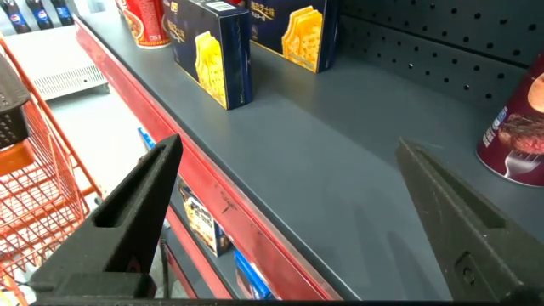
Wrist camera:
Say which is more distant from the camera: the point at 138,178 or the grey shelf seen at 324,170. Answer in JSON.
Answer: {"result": "grey shelf seen at 324,170"}
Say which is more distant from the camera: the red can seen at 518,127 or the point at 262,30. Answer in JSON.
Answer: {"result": "point at 262,30"}
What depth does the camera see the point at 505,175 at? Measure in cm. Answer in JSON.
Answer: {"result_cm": 26.2}
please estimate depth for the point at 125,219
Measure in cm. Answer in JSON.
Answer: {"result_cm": 7.8}
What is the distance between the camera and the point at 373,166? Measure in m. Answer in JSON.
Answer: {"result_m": 0.276}
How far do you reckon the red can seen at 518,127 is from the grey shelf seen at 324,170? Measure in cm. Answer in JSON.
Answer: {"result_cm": 17.2}
